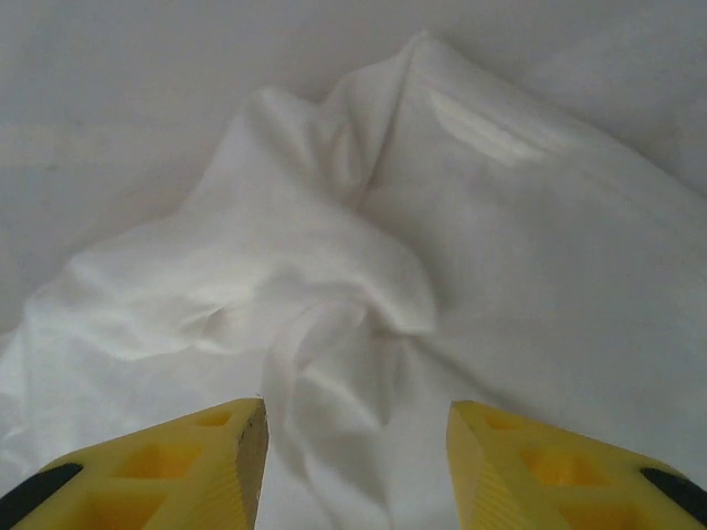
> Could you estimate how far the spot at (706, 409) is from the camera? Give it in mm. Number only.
119
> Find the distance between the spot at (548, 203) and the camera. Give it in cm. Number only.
12.7
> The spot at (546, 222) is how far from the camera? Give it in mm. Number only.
129
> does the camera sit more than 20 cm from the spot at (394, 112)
No
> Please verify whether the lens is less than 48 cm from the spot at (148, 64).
Yes
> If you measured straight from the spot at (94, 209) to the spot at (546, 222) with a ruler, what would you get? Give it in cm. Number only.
23.1
